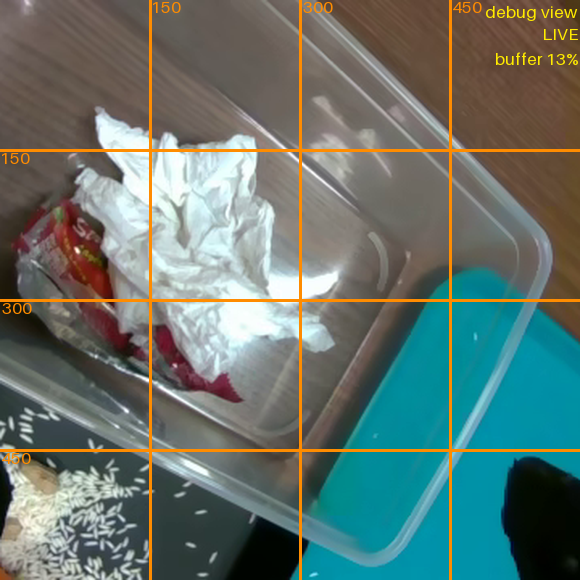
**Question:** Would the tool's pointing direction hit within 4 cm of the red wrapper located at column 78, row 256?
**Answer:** No.

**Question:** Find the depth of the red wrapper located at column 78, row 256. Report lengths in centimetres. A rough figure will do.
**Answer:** 25 cm.

